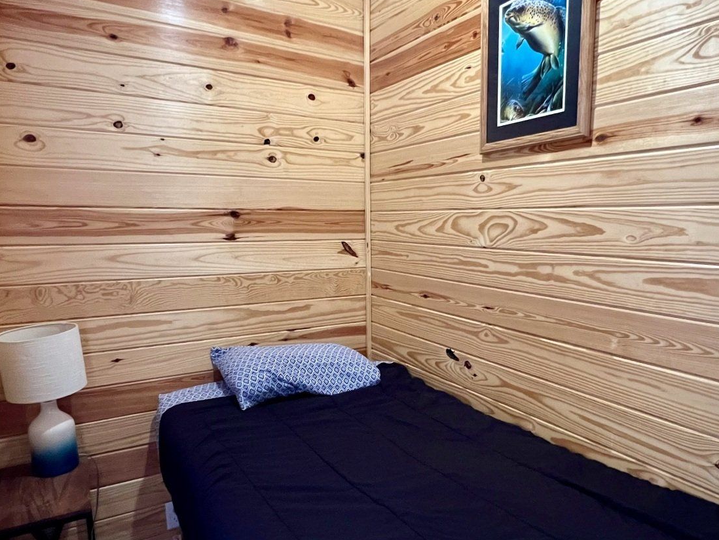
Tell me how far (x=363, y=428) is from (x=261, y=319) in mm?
754

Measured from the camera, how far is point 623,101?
4.38ft

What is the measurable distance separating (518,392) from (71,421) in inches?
56.9

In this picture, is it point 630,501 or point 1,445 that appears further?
point 1,445

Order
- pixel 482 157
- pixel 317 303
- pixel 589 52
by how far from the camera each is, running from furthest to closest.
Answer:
pixel 317 303 → pixel 482 157 → pixel 589 52

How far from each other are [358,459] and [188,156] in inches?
50.7

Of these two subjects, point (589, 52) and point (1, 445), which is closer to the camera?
point (589, 52)

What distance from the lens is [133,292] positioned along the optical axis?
6.46 feet

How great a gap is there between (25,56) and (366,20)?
4.26 feet

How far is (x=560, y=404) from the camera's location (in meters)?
1.51

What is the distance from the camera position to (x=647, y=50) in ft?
4.19

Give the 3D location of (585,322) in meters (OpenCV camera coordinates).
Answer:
(0.63, 0.15, 1.44)

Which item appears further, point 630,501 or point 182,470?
point 182,470

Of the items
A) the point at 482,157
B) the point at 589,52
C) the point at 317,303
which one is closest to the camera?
the point at 589,52

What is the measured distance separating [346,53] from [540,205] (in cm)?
121

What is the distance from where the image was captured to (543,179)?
1.56 m

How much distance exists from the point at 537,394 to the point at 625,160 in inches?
28.2

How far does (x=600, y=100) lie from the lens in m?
1.39

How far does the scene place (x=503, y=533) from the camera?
107 centimetres

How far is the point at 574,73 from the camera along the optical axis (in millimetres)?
1433

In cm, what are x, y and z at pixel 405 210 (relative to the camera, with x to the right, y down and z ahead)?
(19, -23, 218)

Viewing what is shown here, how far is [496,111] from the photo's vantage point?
5.55ft

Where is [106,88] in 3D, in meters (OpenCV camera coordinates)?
(-0.87, -0.62, 1.91)
